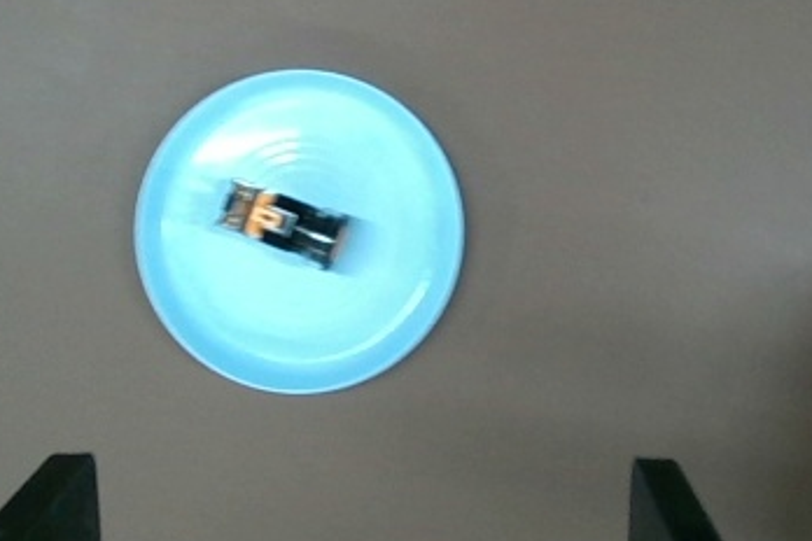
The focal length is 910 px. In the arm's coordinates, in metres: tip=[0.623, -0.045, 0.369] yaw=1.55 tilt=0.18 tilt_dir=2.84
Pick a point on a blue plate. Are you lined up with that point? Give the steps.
Blue plate: pixel (281, 325)
Going straight down, the gripper lands at: (374, 324)
Gap right in the image: about -0.054 m
Gap up in the image: about 0.001 m
Image right, in the arm's axes = (cos(yaw), sin(yaw)) = (cos(1.55), sin(1.55)) = (0.021, 1.000)
Image up, in the arm's axes = (-sin(yaw), cos(yaw)) = (-1.000, 0.021)
Move = gap right * image right + gap up * image up = -0.054 * (0.021, 1.000) + 0.001 * (-1.000, 0.021) = (-0.002, -0.054) m
Goal = tip + move = (0.623, -0.045) + (-0.002, -0.054) = (0.621, -0.099) m
Length of the move = sqrt((-0.002)^2 + (-0.054)^2) = 0.054 m
Lined up (within 0.02 m)? 0.054 >= 0.02, so no
